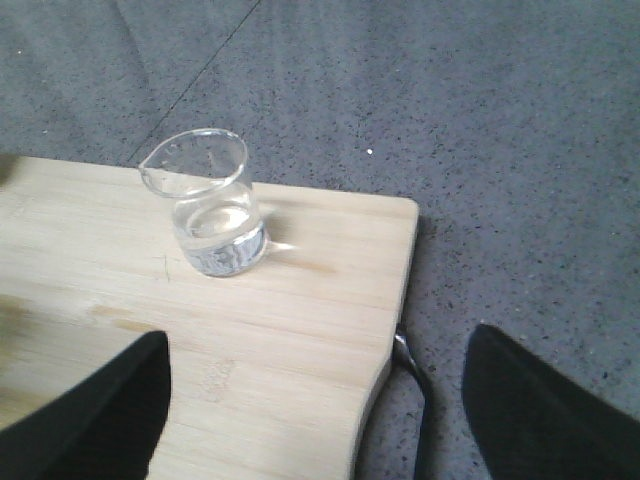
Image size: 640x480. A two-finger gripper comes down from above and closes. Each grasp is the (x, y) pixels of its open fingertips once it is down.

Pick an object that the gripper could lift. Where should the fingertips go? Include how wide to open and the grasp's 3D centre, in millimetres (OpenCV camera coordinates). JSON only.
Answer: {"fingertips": [[139, 230], [277, 183]], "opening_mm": 72, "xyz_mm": [-57, -12, 248]}

